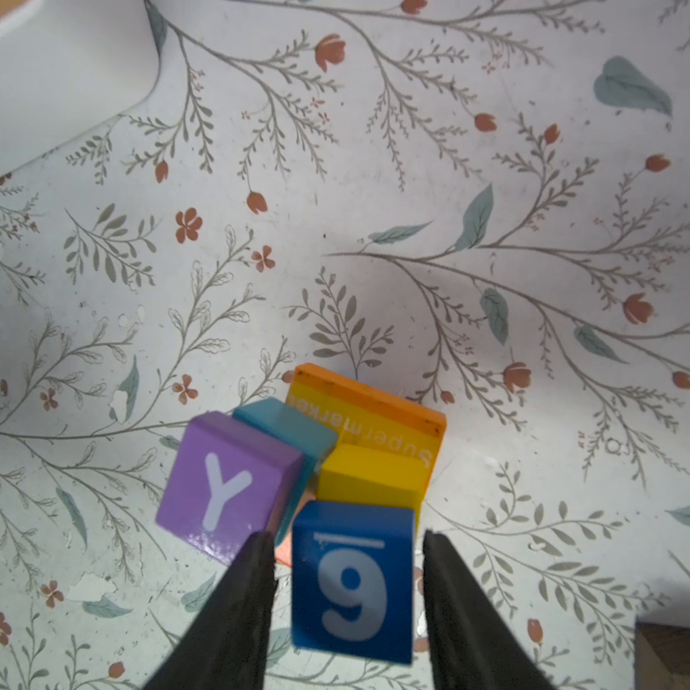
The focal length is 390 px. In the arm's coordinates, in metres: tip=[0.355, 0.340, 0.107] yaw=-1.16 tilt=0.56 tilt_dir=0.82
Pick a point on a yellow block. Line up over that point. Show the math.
Yellow block: at (369, 478)
Where the gripper would land: (344, 555)
Error right in the image ≈ 0.004 m
Error up in the image ≈ 0.014 m
Image right, in the arm's axes = (cos(yaw), sin(yaw)) = (cos(-1.16), sin(-1.16)) = (0.399, -0.917)
Image up, in the arm's axes = (-sin(yaw), cos(yaw)) = (0.917, 0.399)
Move = error right · image right + error up · image up = 0.004 · (0.399, -0.917) + 0.014 · (0.917, 0.399) = (0.014, 0.002) m
New position = tip + move = (0.355, 0.340) + (0.014, 0.002) = (0.369, 0.342) m
Distance to move = √(0.014² + 0.002²) = 0.014 m
Lined up before moving (within 0.02 m)? 0.014 < 0.02, so yes
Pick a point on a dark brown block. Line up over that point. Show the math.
Dark brown block: at (683, 657)
Where the gripper would land: (344, 555)
Error right in the image ≈ 0.108 m
Error up in the image ≈ -0.059 m
Image right, in the arm's axes = (cos(yaw), sin(yaw)) = (cos(-1.16), sin(-1.16)) = (0.399, -0.917)
Image up, in the arm's axes = (-sin(yaw), cos(yaw)) = (0.917, 0.399)
Move = error right · image right + error up · image up = 0.108 · (0.399, -0.917) + (-0.059) · (0.917, 0.399) = (-0.011, -0.123) m
New position = tip + move = (0.355, 0.340) + (-0.011, -0.123) = (0.344, 0.217) m
Distance to move = √((-0.011)² + (-0.123)²) = 0.123 m
Lined up before moving (within 0.02 m)? 0.123 ≥ 0.02, so no
